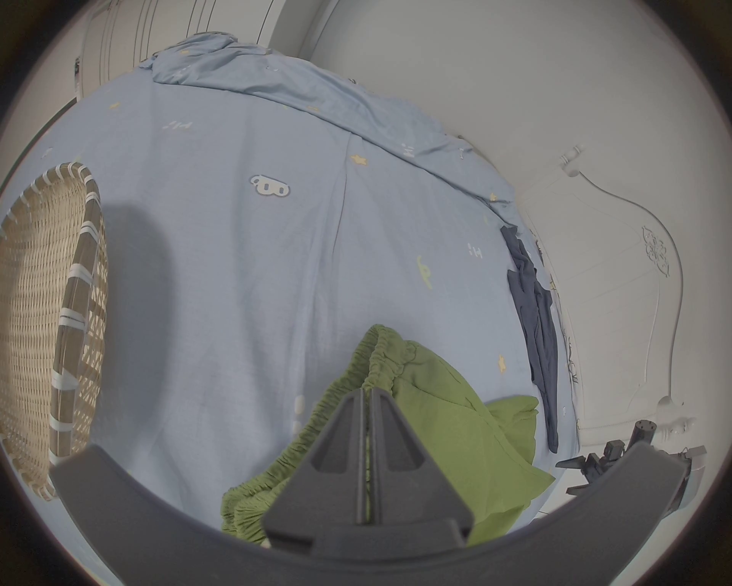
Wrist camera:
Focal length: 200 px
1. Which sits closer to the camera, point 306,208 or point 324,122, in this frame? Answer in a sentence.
When point 306,208 and point 324,122 are compared by distance to the camera, the closer is point 306,208.
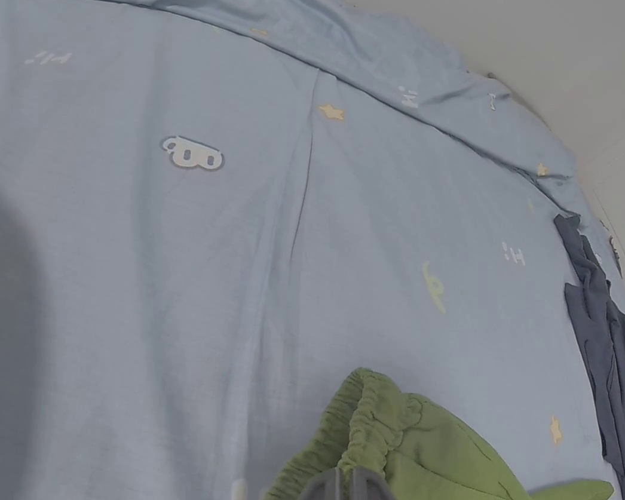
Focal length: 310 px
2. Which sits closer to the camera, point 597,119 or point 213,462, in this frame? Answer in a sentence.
When point 597,119 and point 213,462 are compared by distance to the camera, the closer is point 213,462.
